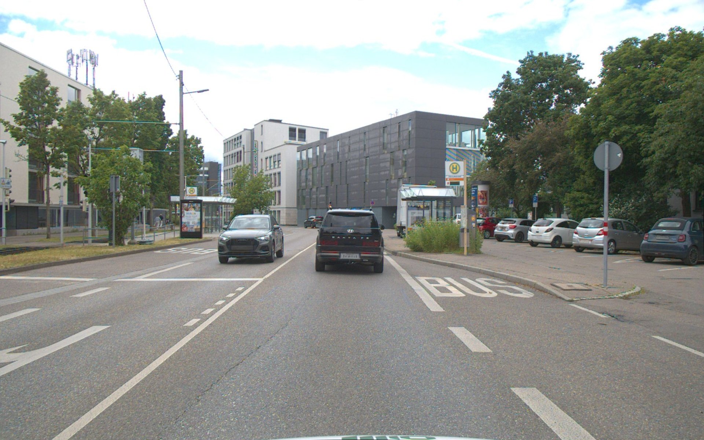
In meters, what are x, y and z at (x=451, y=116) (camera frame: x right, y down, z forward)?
(11.23, -11.44, 71.10)

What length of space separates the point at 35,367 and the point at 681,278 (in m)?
14.1

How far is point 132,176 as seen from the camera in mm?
25724

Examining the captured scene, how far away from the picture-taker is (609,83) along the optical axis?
1154 inches

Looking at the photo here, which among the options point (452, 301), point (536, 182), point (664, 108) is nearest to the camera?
point (452, 301)

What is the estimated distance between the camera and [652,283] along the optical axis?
13.5 meters

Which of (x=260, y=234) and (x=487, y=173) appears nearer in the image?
(x=260, y=234)

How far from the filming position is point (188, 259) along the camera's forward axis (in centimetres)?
2233

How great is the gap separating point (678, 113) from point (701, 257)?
17.7 feet

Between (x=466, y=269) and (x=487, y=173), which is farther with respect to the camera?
(x=487, y=173)

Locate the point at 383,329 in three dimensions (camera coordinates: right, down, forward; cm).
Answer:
(35, 145, 795)

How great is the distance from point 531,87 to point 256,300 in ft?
119

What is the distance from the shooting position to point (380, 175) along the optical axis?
76.6m

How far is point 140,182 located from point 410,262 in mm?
13179

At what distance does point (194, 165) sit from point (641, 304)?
63265 millimetres

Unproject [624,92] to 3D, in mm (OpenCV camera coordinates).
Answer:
(12453, -5490, 27637)

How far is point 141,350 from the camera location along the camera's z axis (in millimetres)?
6726

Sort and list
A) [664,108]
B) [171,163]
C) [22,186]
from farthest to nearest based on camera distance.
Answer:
[171,163]
[22,186]
[664,108]

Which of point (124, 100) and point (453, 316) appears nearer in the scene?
point (453, 316)

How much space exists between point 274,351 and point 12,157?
46327 millimetres

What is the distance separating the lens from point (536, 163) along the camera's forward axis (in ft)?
126

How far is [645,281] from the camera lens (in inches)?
552

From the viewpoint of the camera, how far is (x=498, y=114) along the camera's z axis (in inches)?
1726
